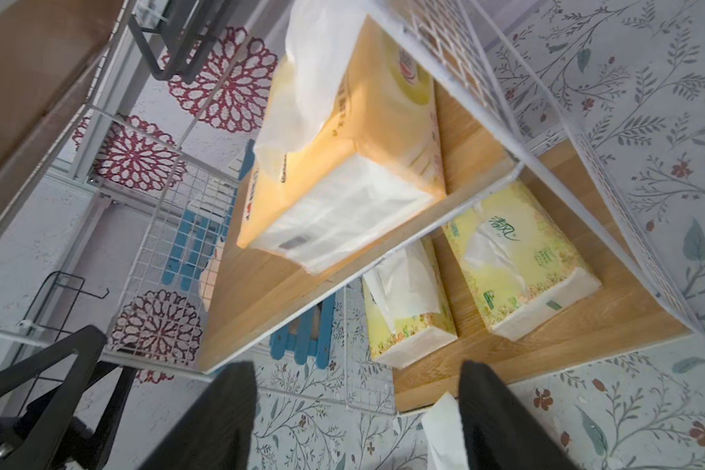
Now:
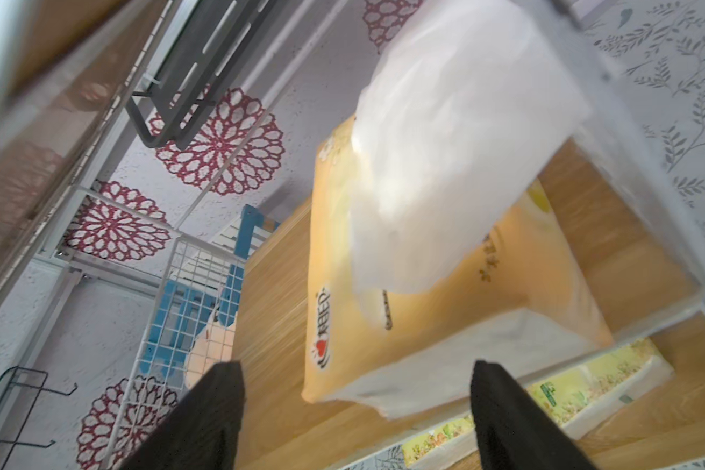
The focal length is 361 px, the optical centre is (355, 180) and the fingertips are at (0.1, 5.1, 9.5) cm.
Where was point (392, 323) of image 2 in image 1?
[286, 178]
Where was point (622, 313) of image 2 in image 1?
[461, 179]
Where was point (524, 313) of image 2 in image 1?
[358, 157]
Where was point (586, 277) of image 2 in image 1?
[443, 156]
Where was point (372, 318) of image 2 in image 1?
[275, 176]
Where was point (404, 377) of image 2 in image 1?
[304, 226]
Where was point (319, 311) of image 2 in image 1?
[253, 183]
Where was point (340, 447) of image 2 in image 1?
[283, 301]
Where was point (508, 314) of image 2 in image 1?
[347, 158]
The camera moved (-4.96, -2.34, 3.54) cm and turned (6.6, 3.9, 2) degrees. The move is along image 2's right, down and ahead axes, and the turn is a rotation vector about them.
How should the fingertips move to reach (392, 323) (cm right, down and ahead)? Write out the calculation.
Same point in image 1: (286, 178)
Lens distortion: small
With the camera's turn undone = (286, 178) rotated by (-6.6, -3.9, -2) degrees = (260, 223)
Disparity in x = 260 − 392 = -132 px
Pixels from centre = 260 − 355 = -95 px
Depth = (focal length × move right − pixels from centre × move ahead) / disparity = (361 × (-4.96) − (-95) × 3.54) / (-132) = (-1790.56 − (-336.3)) / (-132) = -1454.26 / (-132) = 11.0 cm
Right of the camera ≈ 1.1 cm
Down from the camera ≈ 4.1 cm
From the fingertips = (right, down, depth) − fingertips = (1.1, 4.1, 11.0) − (0.1, 5.1, 9.5) = (1.0, -1.0, 1.5) cm
If I closed now, would that point be between the fingertips? no
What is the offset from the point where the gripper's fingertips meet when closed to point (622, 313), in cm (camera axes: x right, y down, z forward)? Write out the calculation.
Same point in image 1: (461, 179)
Lens distortion: small
With the camera's turn undone = (461, 179) rotated by (-6.6, -3.9, -2) degrees = (436, 217)
Disparity in x = 436 − 622 = -186 px
Pixels from centre = 436 − 355 = 81 px
Depth = (focal length × move right − pixels from centre × move ahead) / disparity = (361 × (-4.96) − 81 × 3.54) / (-186) = (-1790.56 − 286.74) / (-186) = -2077.3 / (-186) = 11.2 cm
Right of the camera ≈ 8.3 cm
Down from the camera ≈ 3.9 cm
From the fingertips = (right, down, depth) − fingertips = (8.3, 3.9, 11.2) − (0.1, 5.1, 9.5) = (8.2, -1.2, 1.7) cm
If I closed now, would that point be between the fingertips? no
